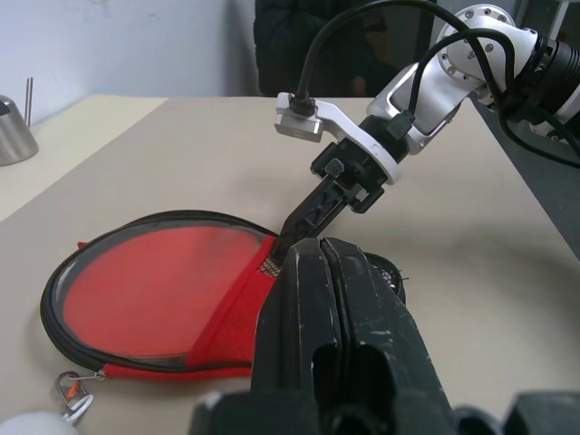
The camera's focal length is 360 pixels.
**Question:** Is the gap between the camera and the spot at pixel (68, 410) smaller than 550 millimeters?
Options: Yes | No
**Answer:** Yes

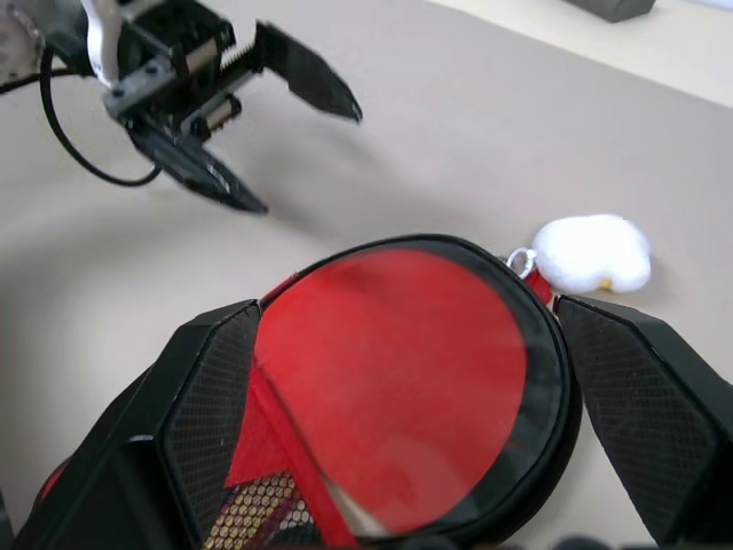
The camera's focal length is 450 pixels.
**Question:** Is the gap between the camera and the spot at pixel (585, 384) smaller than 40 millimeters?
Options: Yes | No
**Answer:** No

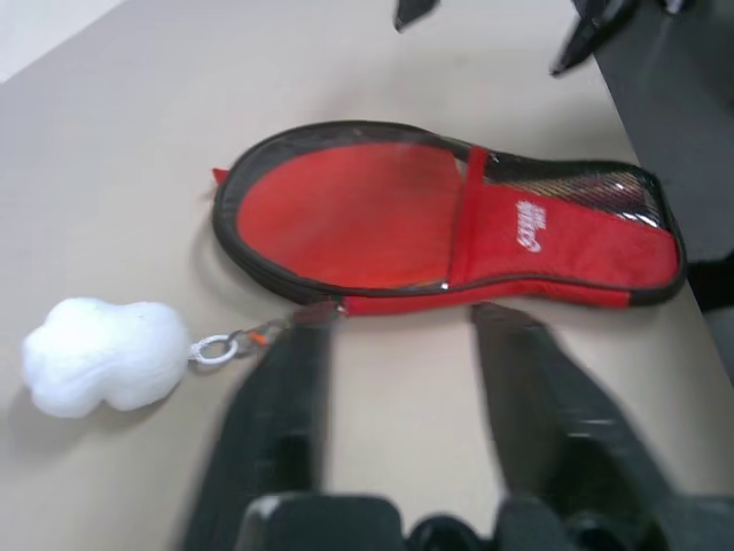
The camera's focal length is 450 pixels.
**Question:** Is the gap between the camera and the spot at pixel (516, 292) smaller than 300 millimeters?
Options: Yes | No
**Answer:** Yes

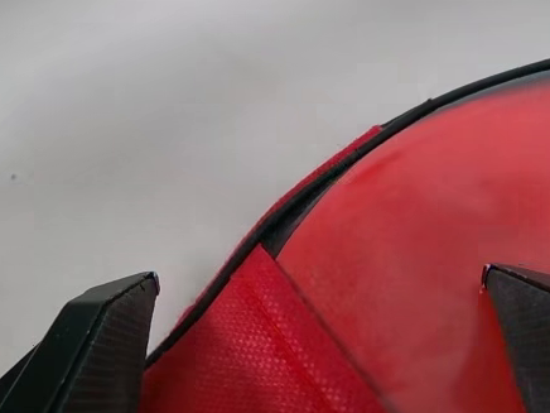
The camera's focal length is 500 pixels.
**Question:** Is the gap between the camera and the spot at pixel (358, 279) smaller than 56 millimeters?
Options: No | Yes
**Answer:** No

